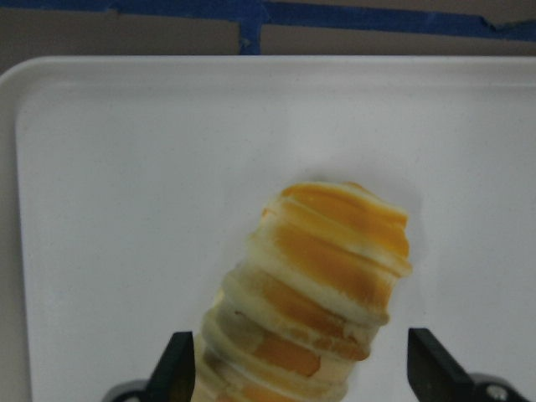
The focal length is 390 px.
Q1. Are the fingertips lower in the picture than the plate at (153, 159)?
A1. Yes.

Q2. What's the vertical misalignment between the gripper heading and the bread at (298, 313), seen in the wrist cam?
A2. 0.019 m up.

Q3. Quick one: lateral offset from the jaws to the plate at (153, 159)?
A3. 0.064 m to the left.

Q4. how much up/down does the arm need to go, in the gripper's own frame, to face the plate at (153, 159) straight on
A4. 0.074 m up.

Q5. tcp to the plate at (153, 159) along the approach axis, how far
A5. 0.025 m.

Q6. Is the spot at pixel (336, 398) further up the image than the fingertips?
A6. No.

